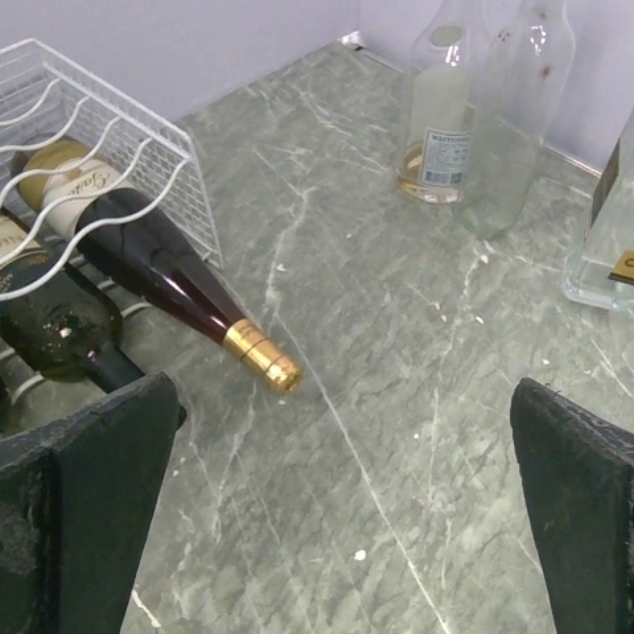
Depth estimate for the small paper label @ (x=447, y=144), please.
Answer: 544 mm
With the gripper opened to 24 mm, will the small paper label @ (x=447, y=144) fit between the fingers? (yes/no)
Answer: No
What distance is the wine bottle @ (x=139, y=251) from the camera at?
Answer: 458 mm
